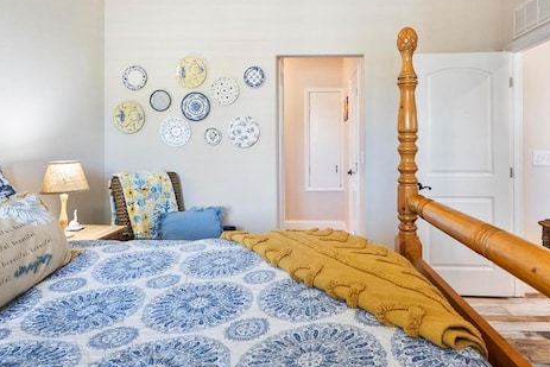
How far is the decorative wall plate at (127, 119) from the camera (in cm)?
297.1
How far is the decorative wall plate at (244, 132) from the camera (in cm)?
296.3
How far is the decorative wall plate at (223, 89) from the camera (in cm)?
295.7
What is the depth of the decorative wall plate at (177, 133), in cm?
297.3
